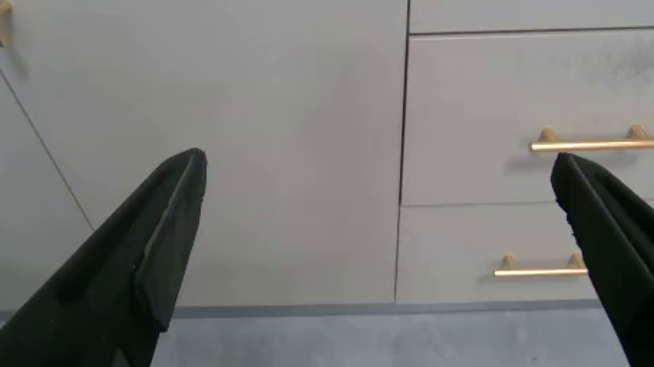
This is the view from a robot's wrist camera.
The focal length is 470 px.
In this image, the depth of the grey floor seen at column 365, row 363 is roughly 0.71 metres.
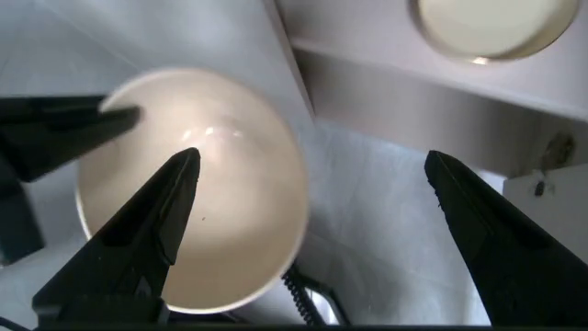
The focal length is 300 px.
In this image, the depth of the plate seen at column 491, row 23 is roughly 0.32 metres.
